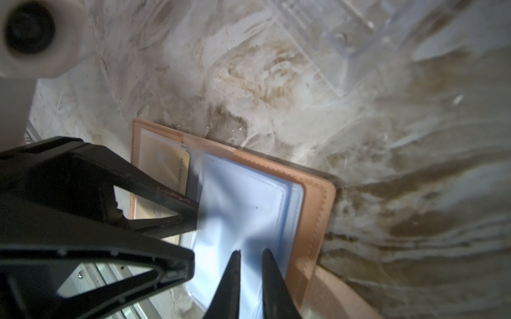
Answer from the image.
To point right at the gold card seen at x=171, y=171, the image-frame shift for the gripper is up.
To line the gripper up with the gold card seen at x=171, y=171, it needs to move 5.9 cm to the left.
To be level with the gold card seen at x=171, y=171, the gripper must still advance 5.5 cm.
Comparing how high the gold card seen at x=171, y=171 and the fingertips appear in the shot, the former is higher.
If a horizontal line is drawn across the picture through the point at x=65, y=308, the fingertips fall above it.
